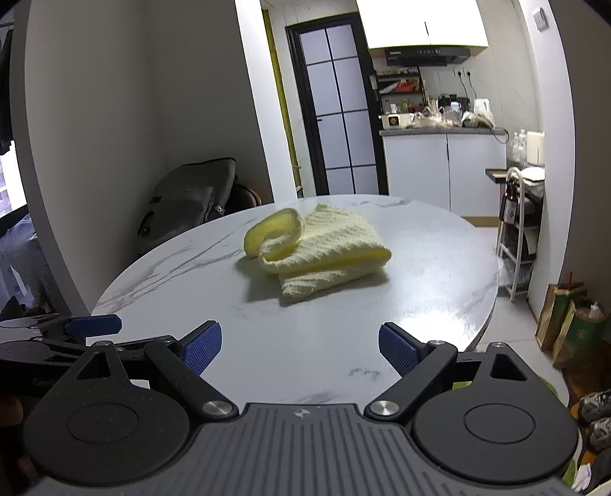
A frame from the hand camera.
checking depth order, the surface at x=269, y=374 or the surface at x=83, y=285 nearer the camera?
surface at x=269, y=374
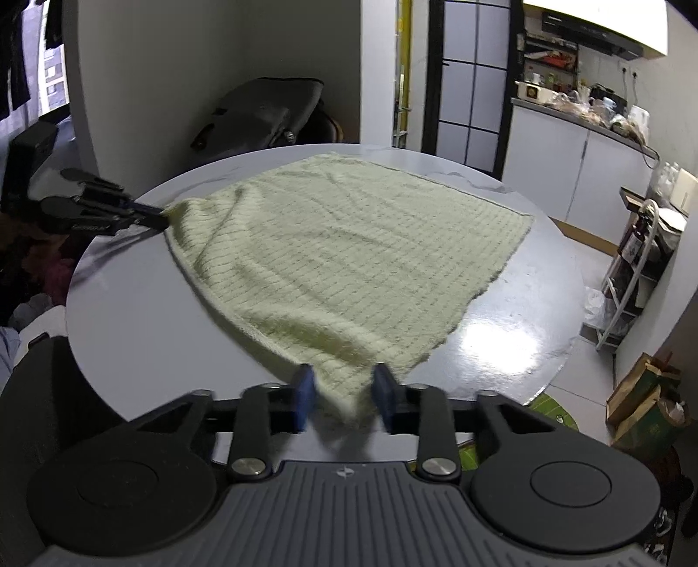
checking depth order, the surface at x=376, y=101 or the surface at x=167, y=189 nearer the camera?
surface at x=167, y=189
